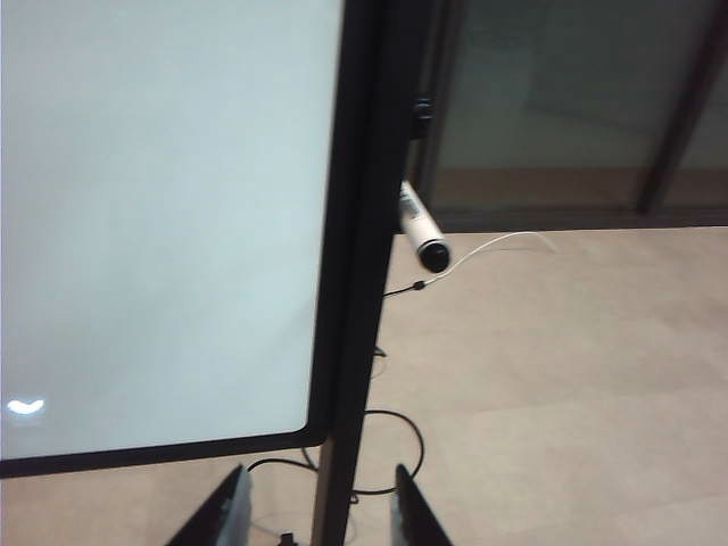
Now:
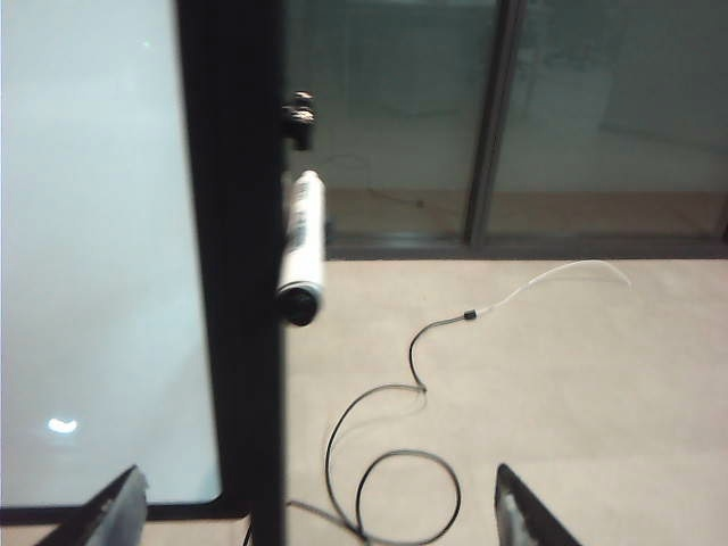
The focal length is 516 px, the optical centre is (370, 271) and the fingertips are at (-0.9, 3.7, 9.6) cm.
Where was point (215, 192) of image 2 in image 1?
[355, 175]
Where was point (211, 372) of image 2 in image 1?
[316, 322]
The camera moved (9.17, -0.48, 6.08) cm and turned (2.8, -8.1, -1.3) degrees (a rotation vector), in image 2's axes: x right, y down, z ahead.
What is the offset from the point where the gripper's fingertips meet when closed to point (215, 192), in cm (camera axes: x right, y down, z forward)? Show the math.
Same point in image 1: (355, 175)
Lens distortion: small
Without the rotation = (355, 175) rotated by (-2.8, 8.1, 1.3) degrees = (430, 201)
Parallax in x = 430 - 215 = 215 px
Pixels from centre = 430 - 370 = 60 px
Depth = (focal length × move right - pixels from centre × move ahead) / parallax = (516 × 9.17 - 60 × 6.08) / 215 = (4731.72 - 364.8) / 215 = 4366.92 / 215 = 20.3 cm
Right of the camera = (x - centre x) × depth / focal length = (215 - 370) × 20.3 / 516 = -6.1 cm
Down from the camera = (y - centre y) × depth / focal length = (192 - 271) × 20.3 / 516 = -3.1 cm
Offset = (right, down, depth) - fingertips = (-6.1, -3.1, 20.3) - (-0.9, 3.7, 9.6) = (-5.2, -6.8, 10.7) cm
Between the fingers? no
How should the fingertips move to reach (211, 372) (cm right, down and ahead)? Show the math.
Same point in image 1: (316, 322)
Lens distortion: small
Without the rotation = (316, 322) rotated by (-2.8, 8.1, 1.3) degrees = (388, 347)
Parallax in x = 388 - 211 = 177 px
Pixels from centre = 388 - 370 = 18 px
Depth = (focal length × move right - pixels from centre × move ahead) / parallax = (516 × 9.17 - 18 × 6.08) / 177 = (4731.72 - 109.44) / 177 = 4622.28 / 177 = 26.1 cm
Right of the camera = (x - centre x) × depth / focal length = (211 - 370) × 26.1 / 516 = -8.0 cm
Down from the camera = (y - centre y) × depth / focal length = (372 - 271) × 26.1 / 516 = 5.1 cm
Offset = (right, down, depth) - fingertips = (-8.0, 5.1, 26.1) - (-0.9, 3.7, 9.6) = (-7.1, 1.4, 16.5) cm
Between the fingers? no
